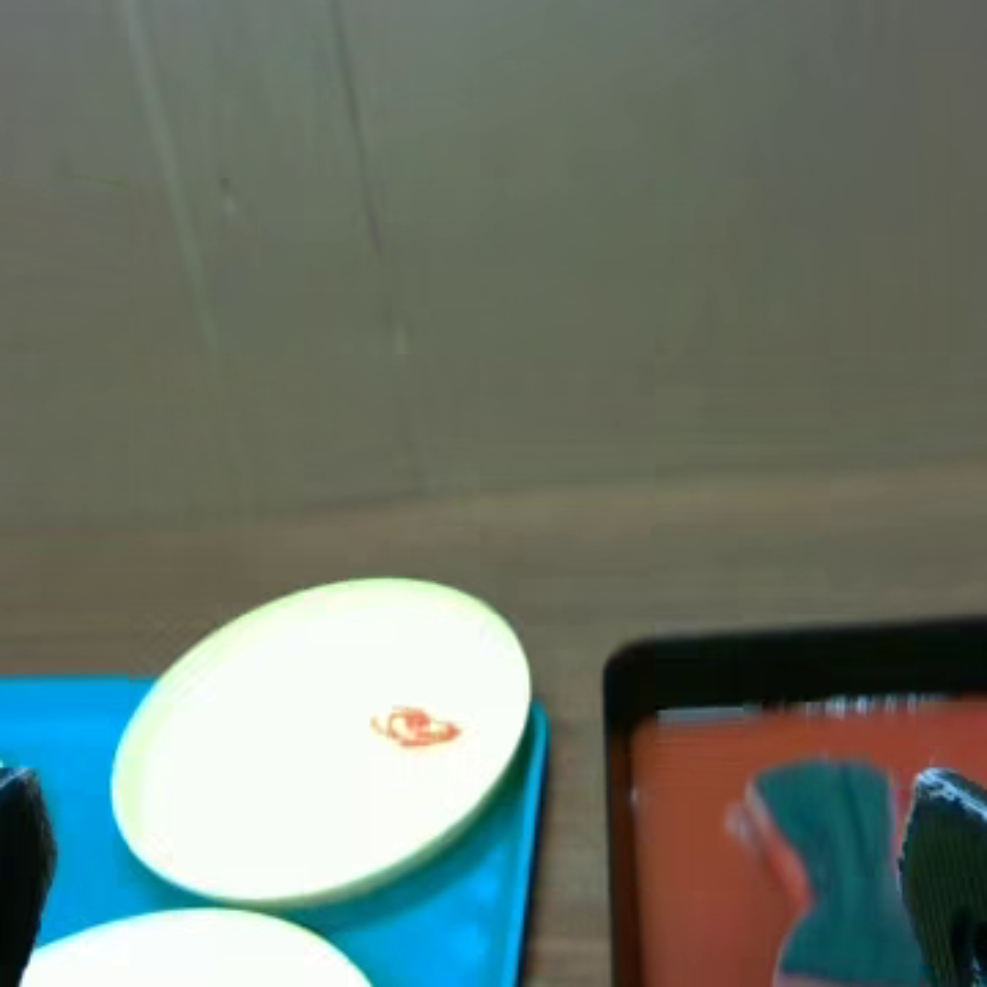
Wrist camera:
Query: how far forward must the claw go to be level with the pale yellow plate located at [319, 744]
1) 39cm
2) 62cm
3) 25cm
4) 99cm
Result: 3
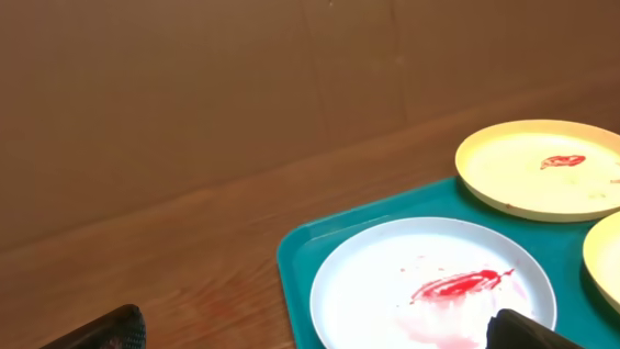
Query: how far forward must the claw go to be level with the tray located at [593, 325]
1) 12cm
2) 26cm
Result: 1
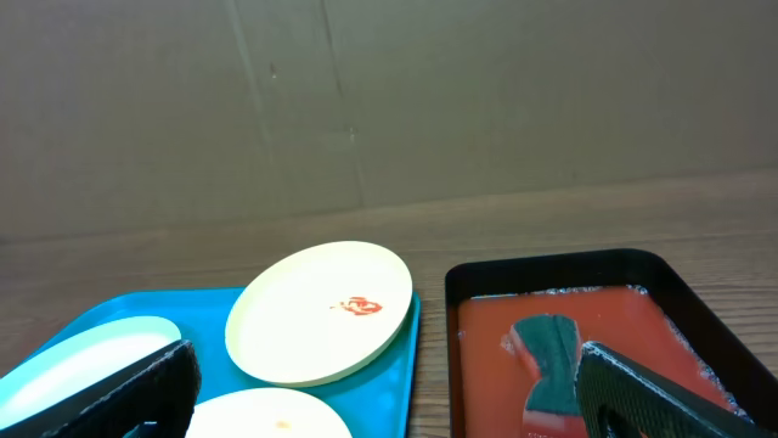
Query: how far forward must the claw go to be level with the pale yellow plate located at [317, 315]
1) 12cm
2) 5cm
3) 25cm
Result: 3
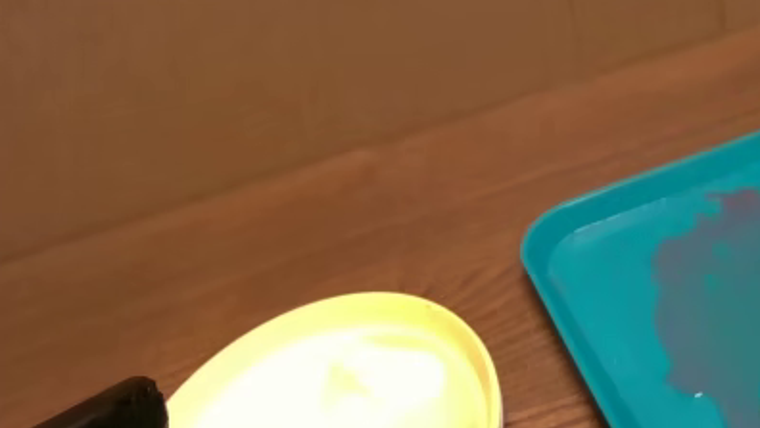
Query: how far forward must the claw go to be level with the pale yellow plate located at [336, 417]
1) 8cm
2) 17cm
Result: 2
